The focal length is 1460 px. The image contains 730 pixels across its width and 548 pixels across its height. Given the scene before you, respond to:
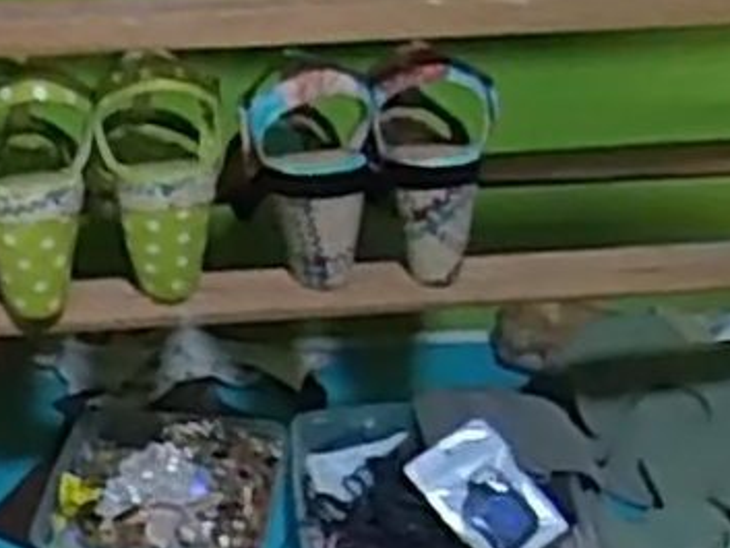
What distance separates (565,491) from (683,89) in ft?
1.20

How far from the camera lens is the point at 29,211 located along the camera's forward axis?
2.768 feet

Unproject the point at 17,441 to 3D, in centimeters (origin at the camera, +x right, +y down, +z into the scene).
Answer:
(-29.1, 14.0, 122.5)

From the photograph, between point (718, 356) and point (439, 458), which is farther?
point (718, 356)

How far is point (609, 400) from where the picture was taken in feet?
3.79

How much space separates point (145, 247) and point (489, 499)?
306 mm

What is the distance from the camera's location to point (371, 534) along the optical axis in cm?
102.3

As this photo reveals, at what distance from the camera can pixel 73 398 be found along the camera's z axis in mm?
1256

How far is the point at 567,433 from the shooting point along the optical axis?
1.15 m

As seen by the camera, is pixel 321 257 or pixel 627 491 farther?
pixel 627 491

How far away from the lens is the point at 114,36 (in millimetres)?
835

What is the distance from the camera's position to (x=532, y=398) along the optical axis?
1.15 m

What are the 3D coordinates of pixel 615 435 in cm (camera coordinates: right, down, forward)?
(19.3, 12.4, 114.4)

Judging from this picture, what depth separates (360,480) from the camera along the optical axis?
1.08 meters

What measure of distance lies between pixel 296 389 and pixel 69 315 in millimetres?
378

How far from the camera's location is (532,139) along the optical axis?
1.20 metres

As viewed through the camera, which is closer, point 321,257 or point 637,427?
point 321,257

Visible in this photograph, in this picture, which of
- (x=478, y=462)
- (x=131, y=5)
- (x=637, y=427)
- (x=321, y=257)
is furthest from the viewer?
(x=637, y=427)

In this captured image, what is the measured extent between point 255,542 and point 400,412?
170 millimetres

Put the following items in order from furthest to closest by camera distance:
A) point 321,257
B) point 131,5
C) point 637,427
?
1. point 637,427
2. point 321,257
3. point 131,5

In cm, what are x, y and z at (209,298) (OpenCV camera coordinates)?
(-10.0, 1.6, 93.9)

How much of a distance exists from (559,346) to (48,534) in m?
0.46

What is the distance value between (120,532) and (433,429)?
249 mm
